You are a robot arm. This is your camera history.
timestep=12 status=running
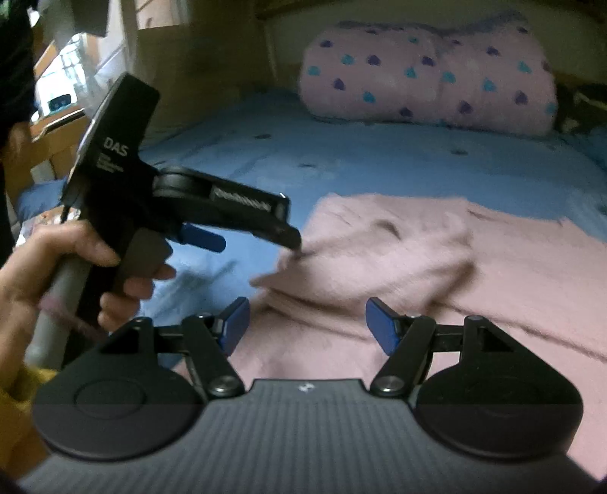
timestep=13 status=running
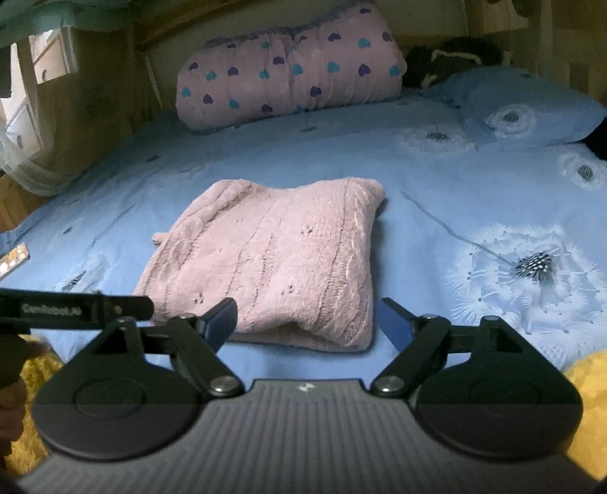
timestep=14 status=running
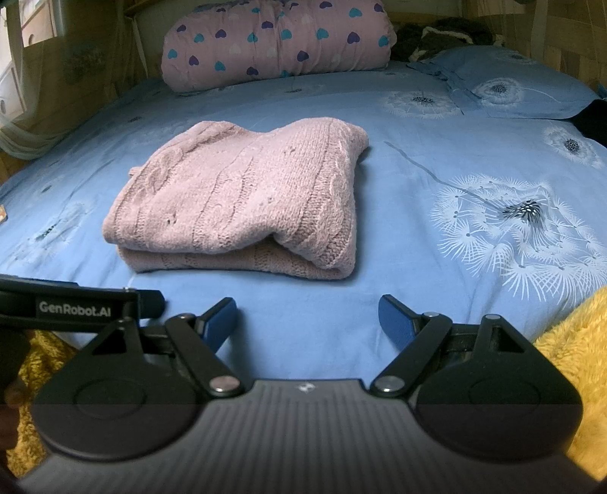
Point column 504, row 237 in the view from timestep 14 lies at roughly 164 millimetres from the camera.
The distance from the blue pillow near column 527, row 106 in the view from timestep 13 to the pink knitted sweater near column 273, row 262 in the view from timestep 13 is 613 millimetres.
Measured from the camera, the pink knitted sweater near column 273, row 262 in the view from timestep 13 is 204 millimetres away.
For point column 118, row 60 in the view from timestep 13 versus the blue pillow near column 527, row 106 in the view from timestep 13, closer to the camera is the blue pillow near column 527, row 106 in the view from timestep 13.
